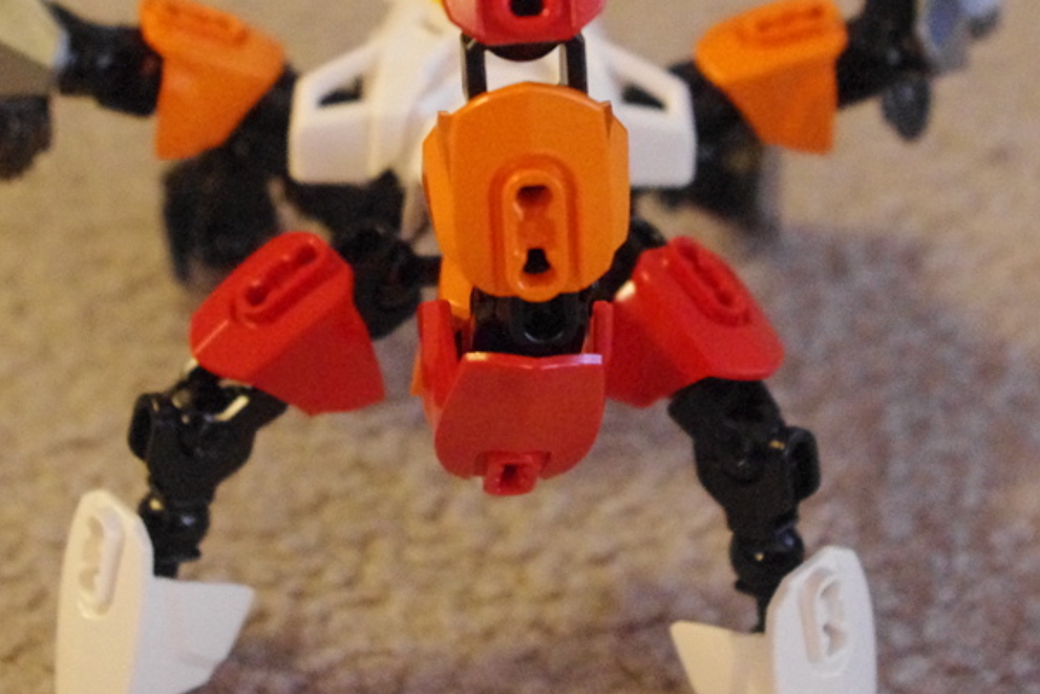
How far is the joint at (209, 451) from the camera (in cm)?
27.2
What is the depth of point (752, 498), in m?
0.26
